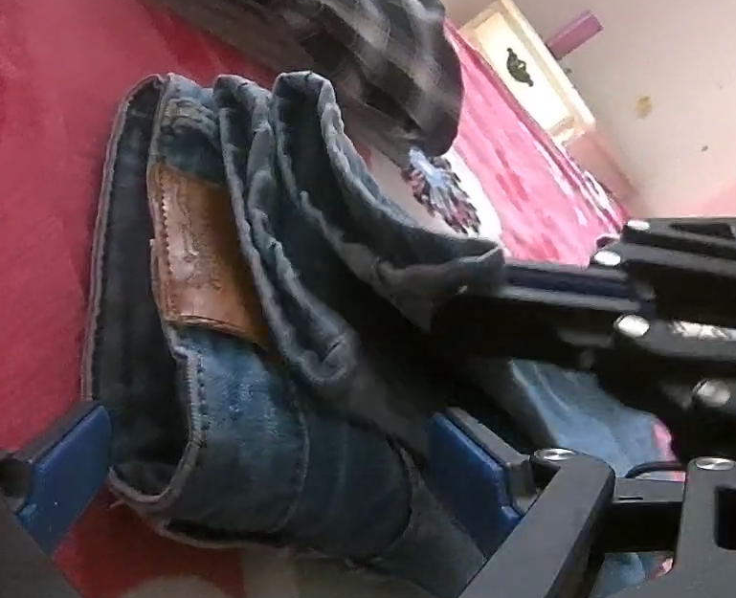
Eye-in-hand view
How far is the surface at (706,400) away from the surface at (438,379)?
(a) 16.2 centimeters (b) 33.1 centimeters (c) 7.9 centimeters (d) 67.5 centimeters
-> (c) 7.9 centimeters
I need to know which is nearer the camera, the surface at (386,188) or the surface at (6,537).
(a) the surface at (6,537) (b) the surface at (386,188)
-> (a) the surface at (6,537)
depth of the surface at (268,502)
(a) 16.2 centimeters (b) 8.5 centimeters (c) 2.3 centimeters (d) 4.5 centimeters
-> (a) 16.2 centimeters
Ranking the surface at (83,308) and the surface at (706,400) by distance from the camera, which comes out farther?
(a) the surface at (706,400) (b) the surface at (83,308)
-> (b) the surface at (83,308)
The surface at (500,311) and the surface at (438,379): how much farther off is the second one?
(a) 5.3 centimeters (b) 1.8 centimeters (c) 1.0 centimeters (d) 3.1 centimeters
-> (d) 3.1 centimeters
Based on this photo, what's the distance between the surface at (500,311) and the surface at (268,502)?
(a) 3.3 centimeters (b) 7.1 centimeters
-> (b) 7.1 centimeters
